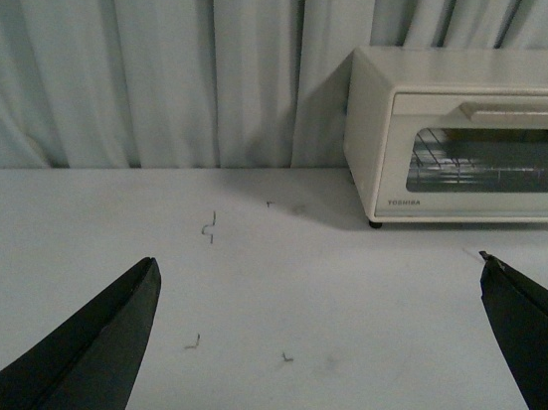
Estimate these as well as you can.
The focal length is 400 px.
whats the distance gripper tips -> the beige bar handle 16.4 inches
